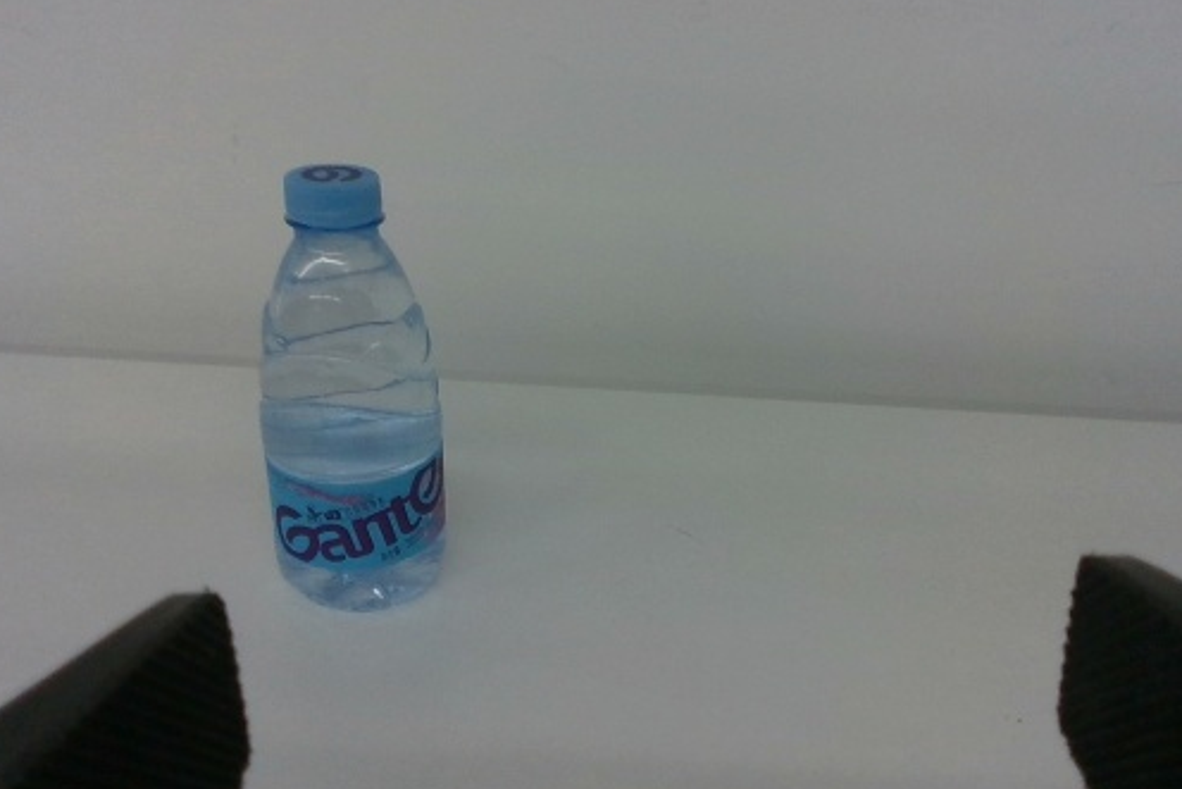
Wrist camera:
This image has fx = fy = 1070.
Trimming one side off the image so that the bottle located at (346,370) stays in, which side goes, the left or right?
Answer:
Right
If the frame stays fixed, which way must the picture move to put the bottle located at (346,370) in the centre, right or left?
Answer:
Right
